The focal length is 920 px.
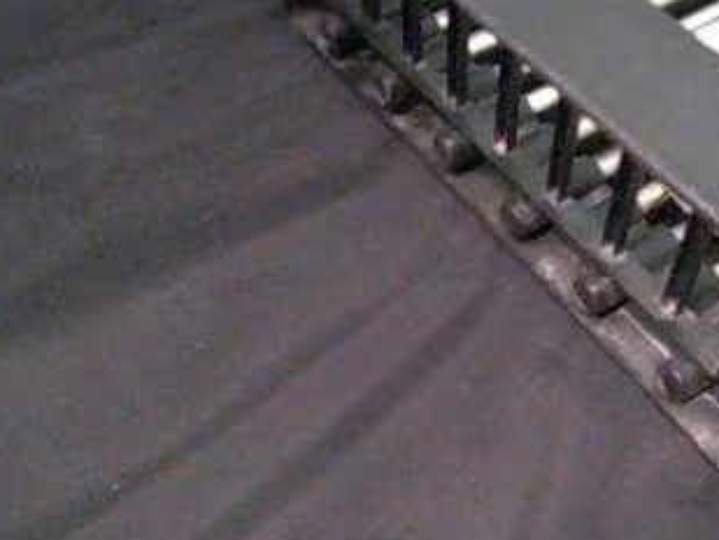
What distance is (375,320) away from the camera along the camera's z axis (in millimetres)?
247

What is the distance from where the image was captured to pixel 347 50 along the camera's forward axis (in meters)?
0.31

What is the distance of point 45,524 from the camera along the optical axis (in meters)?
0.22

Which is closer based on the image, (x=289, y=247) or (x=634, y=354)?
(x=634, y=354)

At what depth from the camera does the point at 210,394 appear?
0.779 feet

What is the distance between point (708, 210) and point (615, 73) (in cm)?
3.6

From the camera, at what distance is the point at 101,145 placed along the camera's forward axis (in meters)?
0.30

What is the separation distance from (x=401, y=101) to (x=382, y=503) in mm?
131

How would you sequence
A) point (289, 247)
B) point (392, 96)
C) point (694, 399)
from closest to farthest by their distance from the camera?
point (694, 399), point (289, 247), point (392, 96)

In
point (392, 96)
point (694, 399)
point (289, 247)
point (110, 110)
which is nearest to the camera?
point (694, 399)

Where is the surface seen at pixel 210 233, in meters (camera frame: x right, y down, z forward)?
(-0.042, -0.010, 0.273)

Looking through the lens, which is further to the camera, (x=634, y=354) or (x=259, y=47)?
(x=259, y=47)

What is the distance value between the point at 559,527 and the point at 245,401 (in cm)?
8.5

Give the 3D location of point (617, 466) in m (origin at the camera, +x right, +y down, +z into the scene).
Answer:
(0.062, 0.047, 0.212)

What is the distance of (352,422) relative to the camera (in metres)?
0.23

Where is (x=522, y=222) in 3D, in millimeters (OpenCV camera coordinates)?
(44, -13, 247)

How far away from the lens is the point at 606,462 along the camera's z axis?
0.21 metres

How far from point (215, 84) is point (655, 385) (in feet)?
0.57

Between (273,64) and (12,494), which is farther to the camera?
(273,64)

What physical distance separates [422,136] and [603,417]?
10.6cm

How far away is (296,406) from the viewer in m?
0.23

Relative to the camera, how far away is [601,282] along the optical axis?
22.9cm

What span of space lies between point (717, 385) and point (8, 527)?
0.17m
